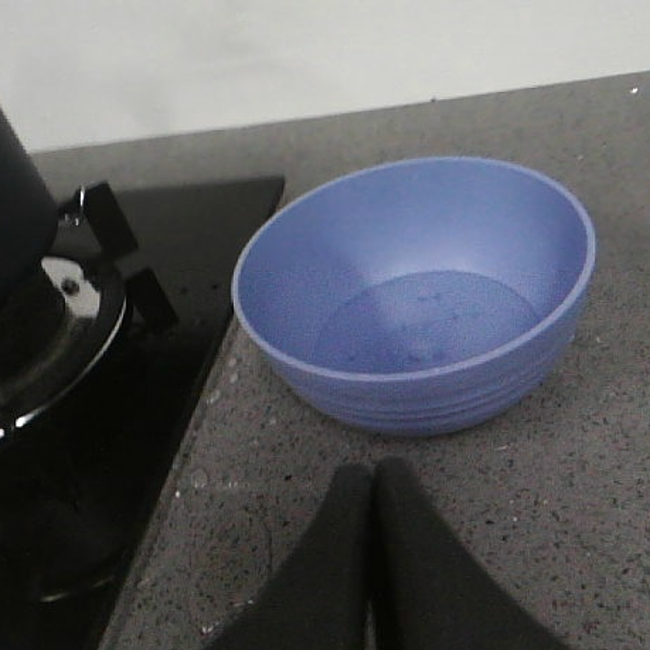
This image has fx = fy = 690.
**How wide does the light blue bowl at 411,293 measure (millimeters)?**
It's about 136 mm across.

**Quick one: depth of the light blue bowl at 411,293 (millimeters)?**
Its depth is about 350 mm.

